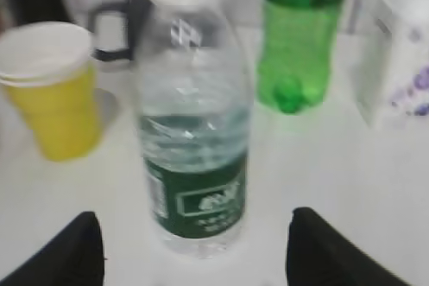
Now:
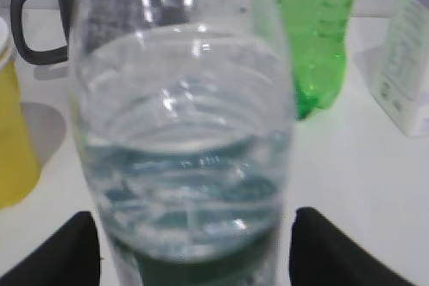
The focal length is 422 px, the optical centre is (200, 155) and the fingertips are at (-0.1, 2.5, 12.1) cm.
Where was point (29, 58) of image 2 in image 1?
[99, 56]
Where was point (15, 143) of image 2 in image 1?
[86, 114]
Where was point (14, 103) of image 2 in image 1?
[89, 88]
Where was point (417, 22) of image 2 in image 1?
[380, 47]
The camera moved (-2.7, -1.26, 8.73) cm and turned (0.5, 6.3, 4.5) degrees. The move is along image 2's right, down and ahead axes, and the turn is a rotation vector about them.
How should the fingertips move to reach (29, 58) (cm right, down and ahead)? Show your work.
Same point in image 1: (99, 56)
Lens distortion: small, but the point shifts too little to triangulate reliably
Depth ≈ 28.4 cm
Right of the camera = (x − centre x) × depth ÷ focal length = (29 − 200) × 28.4 ÷ 422 = -11.5 cm
Down from the camera = (y − centre y) × depth ÷ focal length = (58 − 155) × 28.4 ÷ 422 = -6.5 cm
Offset = (right, down, depth) − fingertips = (-11.5, -6.5, 28.4) − (-0.1, 2.5, 12.1) = (-11.4, -9.0, 16.3) cm
Is that point where the fingertips would close? no
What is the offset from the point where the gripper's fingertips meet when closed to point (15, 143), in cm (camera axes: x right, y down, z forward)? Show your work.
Same point in image 1: (86, 114)
Lens distortion: small, but the point shifts too little to triangulate reliably
Depth ≈ 19.5 cm
Right of the camera = (x − centre x) × depth ÷ focal length = (15 − 200) × 19.5 ÷ 422 = -8.5 cm
Down from the camera = (y − centre y) × depth ÷ focal length = (143 − 155) × 19.5 ÷ 422 = -0.6 cm
Offset = (right, down, depth) − fingertips = (-8.5, -0.6, 19.5) − (-0.1, 2.5, 12.1) = (-8.4, -3.1, 7.4) cm
Is that point where the fingertips would close? no
